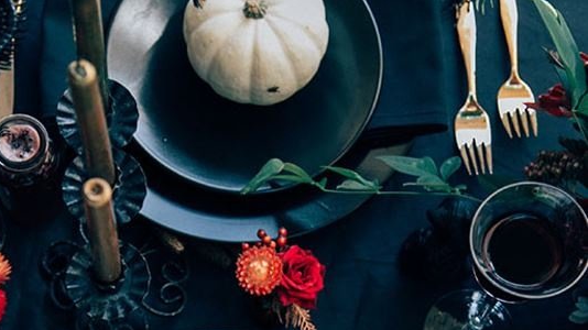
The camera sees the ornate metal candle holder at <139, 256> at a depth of 1.32 meters.
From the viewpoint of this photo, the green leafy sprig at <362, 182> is 1.26 meters away.
